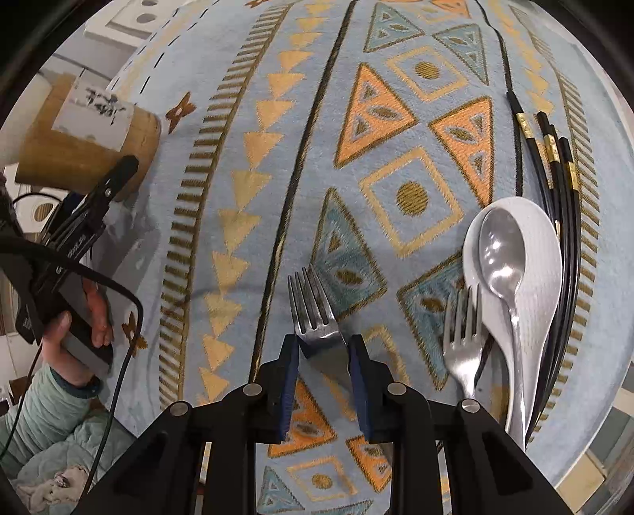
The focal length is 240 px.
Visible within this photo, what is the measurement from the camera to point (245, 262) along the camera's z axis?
120 millimetres

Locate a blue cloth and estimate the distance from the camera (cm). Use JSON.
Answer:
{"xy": [246, 166], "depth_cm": 11.8}

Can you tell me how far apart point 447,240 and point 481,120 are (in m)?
0.075

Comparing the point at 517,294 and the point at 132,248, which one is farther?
the point at 132,248

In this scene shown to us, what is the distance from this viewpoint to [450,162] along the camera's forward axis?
3.72 inches

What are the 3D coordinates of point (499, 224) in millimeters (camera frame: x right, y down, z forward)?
(86, -27, 90)

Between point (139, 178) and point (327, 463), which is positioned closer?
point (327, 463)

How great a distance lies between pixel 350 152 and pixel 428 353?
4.02 inches

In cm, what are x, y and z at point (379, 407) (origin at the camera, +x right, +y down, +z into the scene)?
(2.0, 4.2, 7.2)

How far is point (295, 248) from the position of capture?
0.375ft

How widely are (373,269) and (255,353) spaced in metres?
0.073

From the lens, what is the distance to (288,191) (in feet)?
0.373

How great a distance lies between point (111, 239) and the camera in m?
0.153

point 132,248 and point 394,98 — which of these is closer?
point 394,98

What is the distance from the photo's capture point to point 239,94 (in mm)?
118

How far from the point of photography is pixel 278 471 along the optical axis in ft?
0.410

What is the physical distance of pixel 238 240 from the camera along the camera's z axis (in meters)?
0.121

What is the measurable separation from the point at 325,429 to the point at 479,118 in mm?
190
